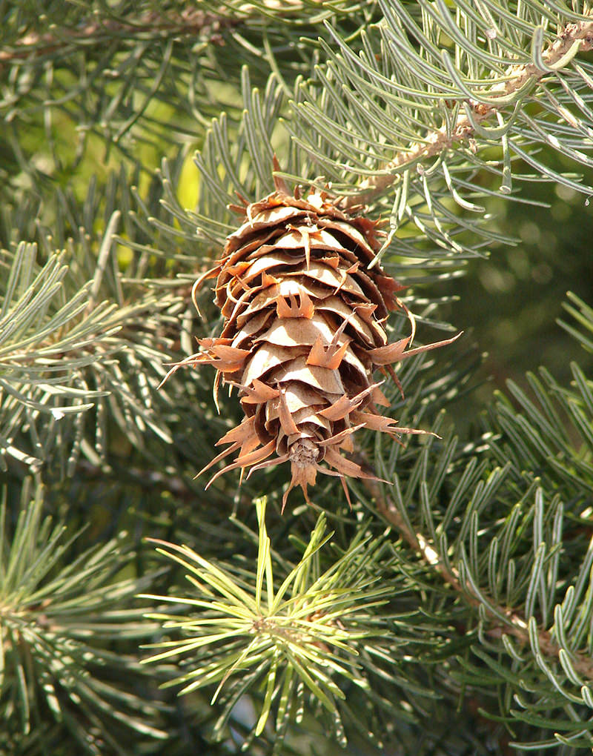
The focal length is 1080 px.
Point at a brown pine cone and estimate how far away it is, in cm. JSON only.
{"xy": [303, 337], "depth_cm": 21.8}
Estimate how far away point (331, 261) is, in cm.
22.4
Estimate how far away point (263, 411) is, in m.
0.220
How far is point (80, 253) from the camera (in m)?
0.284
